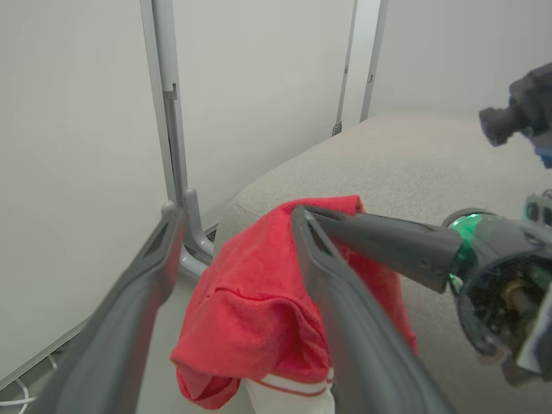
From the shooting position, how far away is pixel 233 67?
2.389ft

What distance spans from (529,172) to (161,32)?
29.01 inches

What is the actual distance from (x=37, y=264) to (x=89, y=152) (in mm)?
212

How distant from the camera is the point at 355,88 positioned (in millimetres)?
1465

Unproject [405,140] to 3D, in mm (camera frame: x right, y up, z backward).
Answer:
(300, 156, -682)

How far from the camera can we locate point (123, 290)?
6.9 centimetres

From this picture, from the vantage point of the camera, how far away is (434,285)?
12.9 centimetres

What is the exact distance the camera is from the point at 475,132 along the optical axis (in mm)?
753

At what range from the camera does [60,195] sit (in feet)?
1.44

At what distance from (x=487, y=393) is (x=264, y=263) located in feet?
1.07

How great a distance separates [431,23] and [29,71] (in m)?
1.38

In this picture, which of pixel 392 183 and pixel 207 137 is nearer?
pixel 392 183

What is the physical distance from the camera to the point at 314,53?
3.559ft

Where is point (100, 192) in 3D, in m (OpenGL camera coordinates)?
(-0.333, 0.028, -0.502)

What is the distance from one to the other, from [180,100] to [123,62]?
0.16 m

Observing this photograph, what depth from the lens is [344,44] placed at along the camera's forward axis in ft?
4.23

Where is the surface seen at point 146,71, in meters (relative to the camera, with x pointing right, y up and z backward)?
(-0.251, 0.264, -0.514)

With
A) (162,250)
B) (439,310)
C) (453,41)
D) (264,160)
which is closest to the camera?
(162,250)

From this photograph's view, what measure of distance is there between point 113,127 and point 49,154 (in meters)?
0.12

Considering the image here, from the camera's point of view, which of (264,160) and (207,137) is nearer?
(207,137)

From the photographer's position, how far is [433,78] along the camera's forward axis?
1237 millimetres

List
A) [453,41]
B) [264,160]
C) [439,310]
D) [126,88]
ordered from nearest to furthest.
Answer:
[439,310]
[126,88]
[264,160]
[453,41]

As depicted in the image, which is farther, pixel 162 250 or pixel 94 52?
pixel 94 52
